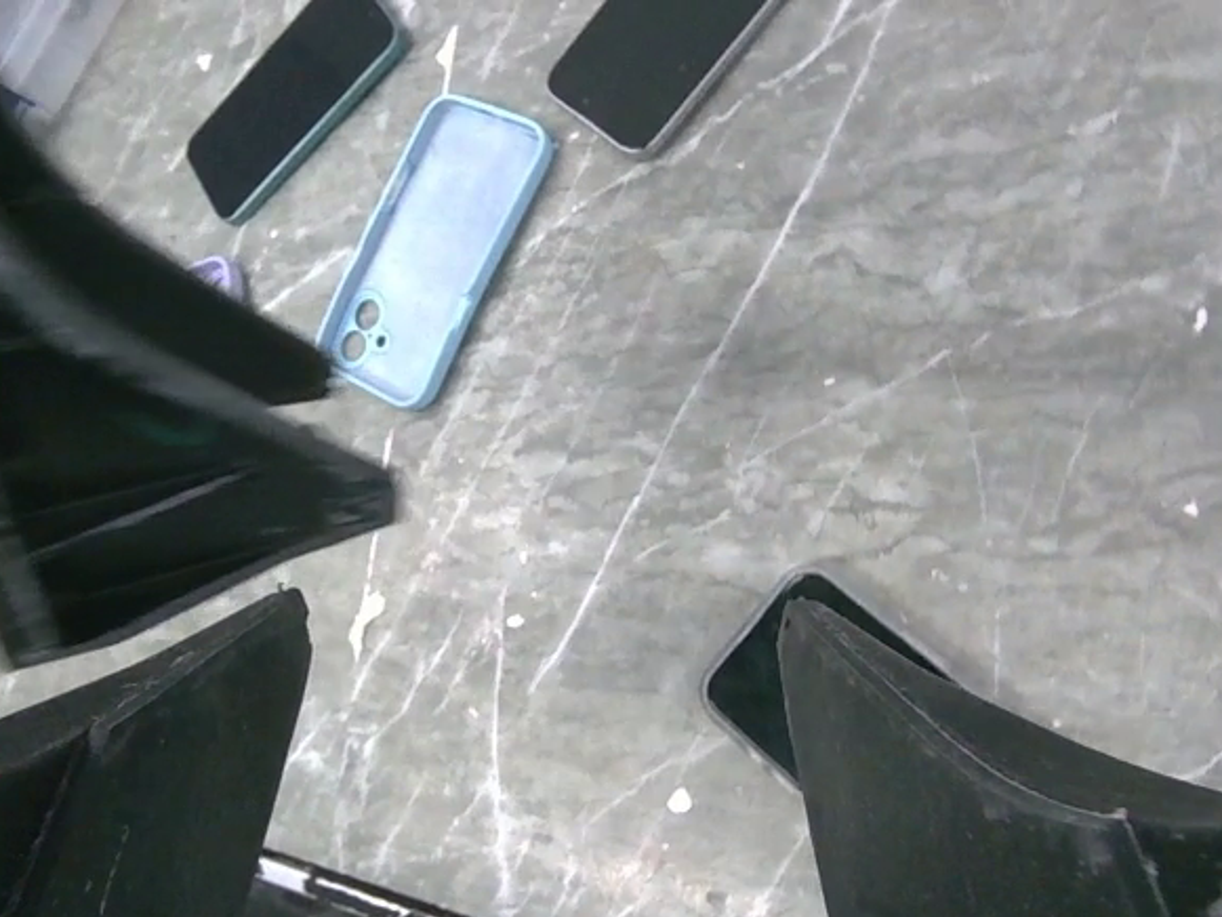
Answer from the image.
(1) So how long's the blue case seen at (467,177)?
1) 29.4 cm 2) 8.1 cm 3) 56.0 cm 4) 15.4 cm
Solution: 4
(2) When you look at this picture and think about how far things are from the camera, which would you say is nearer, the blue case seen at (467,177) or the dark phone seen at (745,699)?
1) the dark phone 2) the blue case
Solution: 1
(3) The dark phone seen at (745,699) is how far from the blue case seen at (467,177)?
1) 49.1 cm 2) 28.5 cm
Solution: 2
